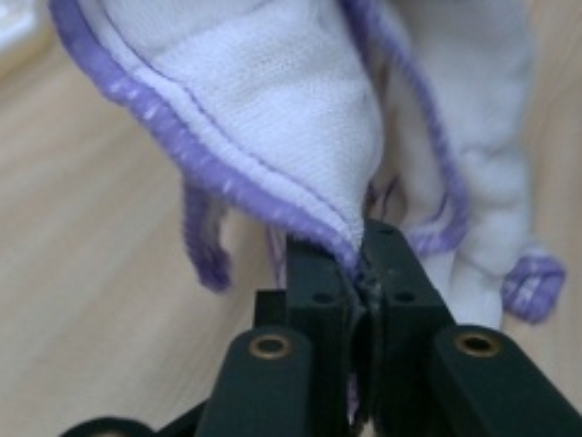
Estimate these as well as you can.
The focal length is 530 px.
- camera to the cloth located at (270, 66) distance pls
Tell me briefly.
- Roughly 10.0 centimeters.
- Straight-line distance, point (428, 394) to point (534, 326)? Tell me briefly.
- Best guess: 11.1 centimeters.
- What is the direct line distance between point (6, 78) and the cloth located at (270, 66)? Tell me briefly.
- Best guess: 19.5 centimeters.
